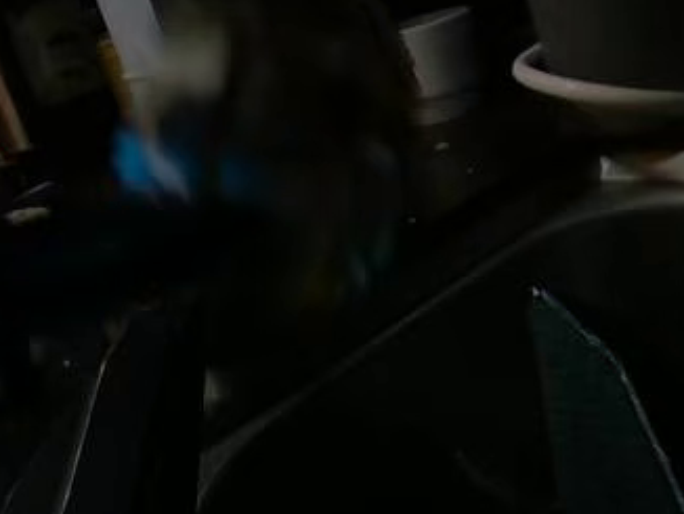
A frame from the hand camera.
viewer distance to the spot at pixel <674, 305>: 49.5 cm.
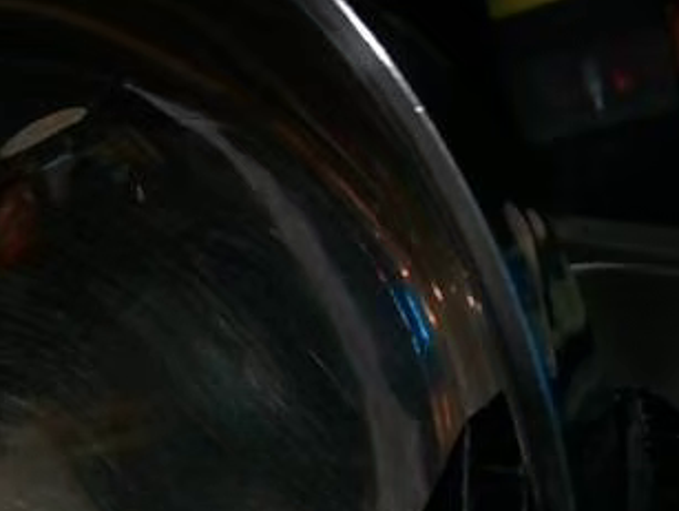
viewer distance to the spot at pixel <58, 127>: 14.4 cm.
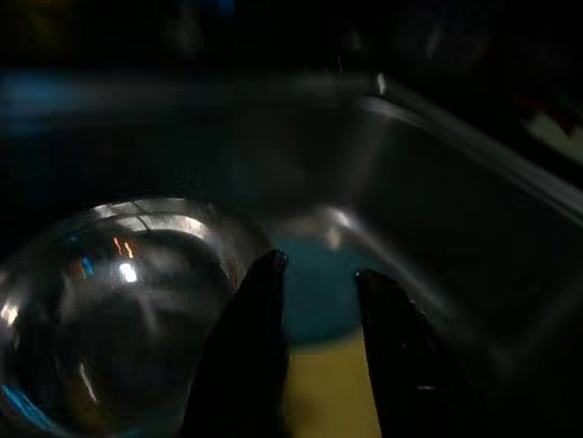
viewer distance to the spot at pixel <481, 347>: 41.6 cm.
